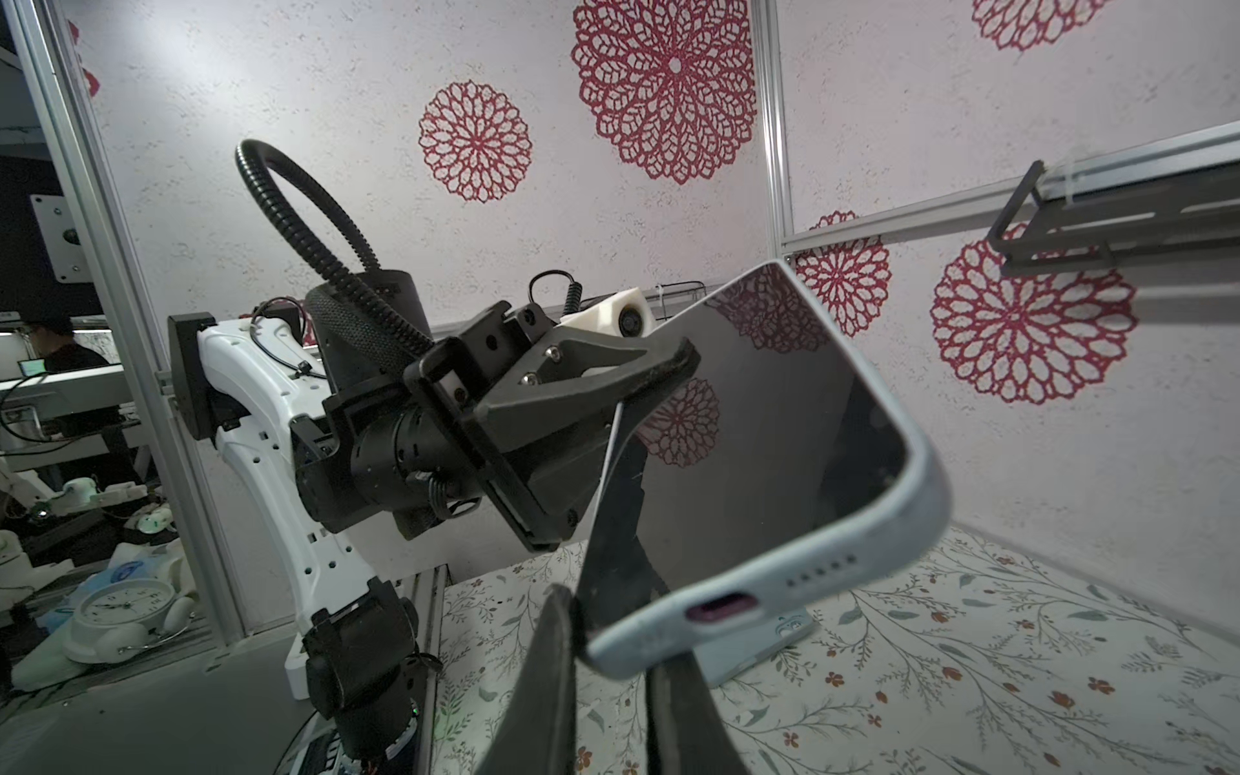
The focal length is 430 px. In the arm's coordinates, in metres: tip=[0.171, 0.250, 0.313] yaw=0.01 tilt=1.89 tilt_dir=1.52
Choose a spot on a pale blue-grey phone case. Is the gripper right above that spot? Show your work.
Pale blue-grey phone case: at (844, 557)
Spot straight below the gripper: (617, 626)
Offset right in the picture: about 0.039 m
Offset up in the picture: about -0.025 m (measured parallel to the ground, though from here the point appears above the landing spot)
Picture right, in the arm's axes = (cos(yaw), sin(yaw)) = (cos(0.01), sin(0.01)) = (1.000, 0.010)
Picture up, in the arm's axes = (-sin(yaw), cos(yaw)) = (-0.010, 1.000)
Move = offset right * picture right + offset up * picture up = 0.039 * (1.000, 0.010) + (-0.025) * (-0.010, 1.000) = (0.039, -0.025) m
Goal = tip + move = (0.171, 0.250) + (0.039, -0.025) = (0.210, 0.225) m
Distance to move = sqrt(0.039^2 + (-0.025)^2) = 0.046 m
Lined up (within 0.02 m)? 0.046 >= 0.02, so no
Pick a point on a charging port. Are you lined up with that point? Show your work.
Charging port: at (724, 608)
Spot straight below the gripper: (617, 626)
Offset right in the picture: about 0.021 m
Offset up in the picture: about -0.020 m (measured parallel to the ground, though from here the point appears above the landing spot)
Picture right, in the arm's axes = (cos(yaw), sin(yaw)) = (cos(0.01), sin(0.01)) = (1.000, 0.010)
Picture up, in the arm's axes = (-sin(yaw), cos(yaw)) = (-0.010, 1.000)
Move = offset right * picture right + offset up * picture up = 0.021 * (1.000, 0.010) + (-0.020) * (-0.010, 1.000) = (0.021, -0.020) m
Goal = tip + move = (0.171, 0.250) + (0.021, -0.020) = (0.192, 0.230) m
Distance to move = sqrt(0.021^2 + (-0.020)^2) = 0.029 m
Lined up (within 0.02 m)? 0.029 >= 0.02, so no
